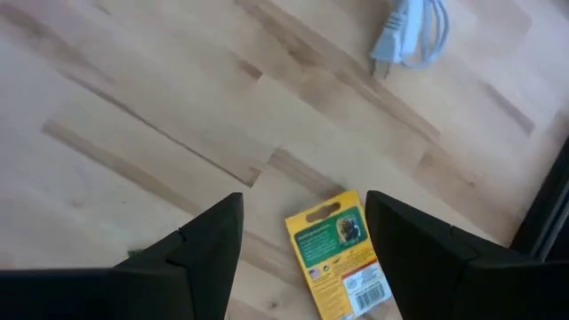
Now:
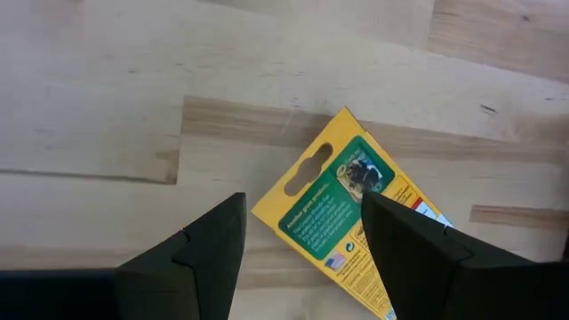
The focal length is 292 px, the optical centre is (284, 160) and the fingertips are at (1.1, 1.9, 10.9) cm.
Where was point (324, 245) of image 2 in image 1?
[312, 260]
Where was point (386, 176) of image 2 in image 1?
[362, 236]
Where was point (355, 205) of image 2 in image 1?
[339, 245]
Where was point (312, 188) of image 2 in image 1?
[321, 223]
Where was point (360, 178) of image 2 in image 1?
[348, 230]
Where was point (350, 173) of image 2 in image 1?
[344, 224]
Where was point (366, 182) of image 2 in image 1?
[350, 234]
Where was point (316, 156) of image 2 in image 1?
[330, 206]
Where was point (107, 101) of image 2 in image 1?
[241, 131]
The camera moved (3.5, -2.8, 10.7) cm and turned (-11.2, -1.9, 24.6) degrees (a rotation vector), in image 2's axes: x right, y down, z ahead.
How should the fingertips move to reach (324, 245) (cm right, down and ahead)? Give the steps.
Match in image 1: (312, 260)
Lens distortion: small
Corrected for the turn = (312, 260) rotated by (11.2, 1.9, -24.6) degrees = (346, 180)
Parallax in y = 180 - 245 = -65 px
Pixels from centre = 180 - 160 = 20 px
Depth = (focal length * move down - pixels from centre * move ahead) / parallax = (292 * (-2.8) - 20 * 10.7) / (-65) = (-817.6 - 214) / (-65) = -1031.6 / (-65) = 15.9 cm
Right of the camera = (x - centre x) * depth / focal length = (324 - 284) * 15.9 / 292 = 2.2 cm
Down from the camera = (y - centre y) * depth / focal length = (245 - 160) * 15.9 / 292 = 4.6 cm
Offset = (right, down, depth) - fingertips = (2.2, 4.6, 15.9) - (1.1, 1.9, 10.9) = (1.1, 2.7, 5.0) cm
If I closed now, would that point be between the fingertips? no
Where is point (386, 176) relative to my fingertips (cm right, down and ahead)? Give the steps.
Match in image 1: (362, 236)
Lens distortion: small
Corrected for the turn = (362, 236) rotated by (11.2, 1.9, -24.6) degrees = (383, 139)
Parallax in y = 139 - 176 = -37 px
Pixels from centre = 139 - 160 = -21 px
Depth = (focal length * move down - pixels from centre * move ahead) / parallax = (292 * (-2.8) - (-21) * 10.7) / (-37) = (-817.6 - (-224.7)) / (-37) = -592.9 / (-37) = 16.0 cm
Right of the camera = (x - centre x) * depth / focal length = (386 - 284) * 16.0 / 292 = 5.6 cm
Down from the camera = (y - centre y) * depth / focal length = (176 - 160) * 16.0 / 292 = 0.9 cm
Offset = (right, down, depth) - fingertips = (5.6, 0.9, 16.0) - (1.1, 1.9, 10.9) = (4.5, -1.0, 5.1) cm
If I closed now, would that point be between the fingertips? no
